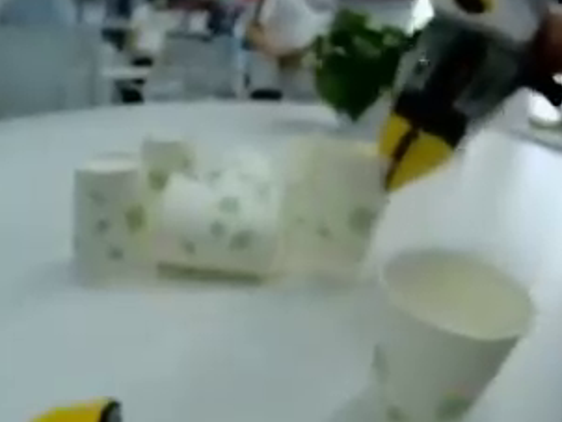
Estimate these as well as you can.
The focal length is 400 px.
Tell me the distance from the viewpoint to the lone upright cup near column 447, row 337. 0.131 meters.
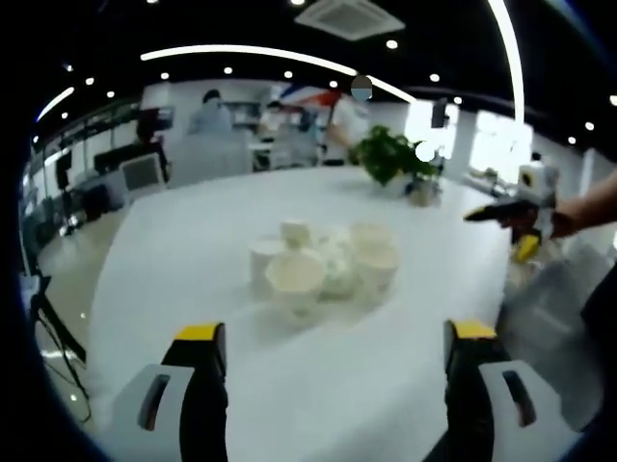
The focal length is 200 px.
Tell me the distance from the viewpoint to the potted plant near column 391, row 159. 0.736 meters.
